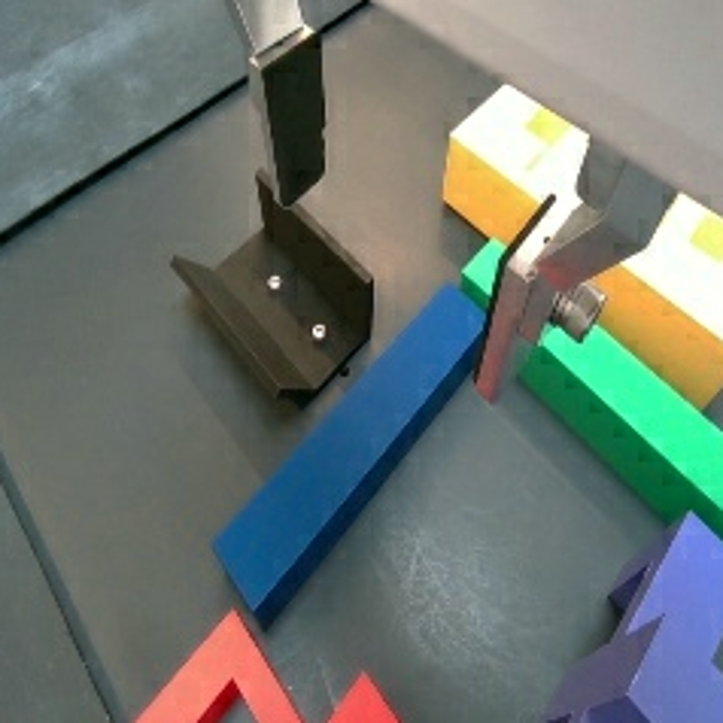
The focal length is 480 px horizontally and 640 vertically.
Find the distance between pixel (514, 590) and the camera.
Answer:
about 27.5 centimetres
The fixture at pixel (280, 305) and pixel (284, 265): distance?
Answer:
about 3.0 centimetres
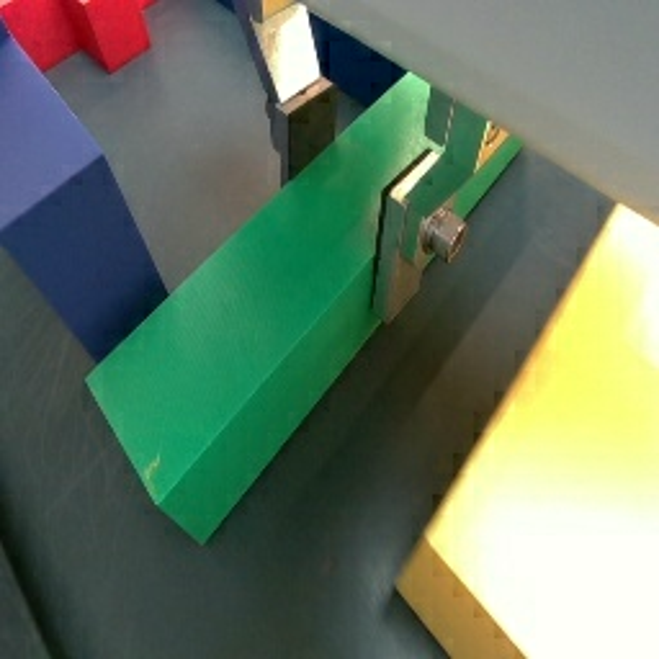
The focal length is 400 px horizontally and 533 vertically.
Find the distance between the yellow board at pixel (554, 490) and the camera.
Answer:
about 8.0 centimetres
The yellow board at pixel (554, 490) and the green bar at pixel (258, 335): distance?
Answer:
about 7.4 centimetres
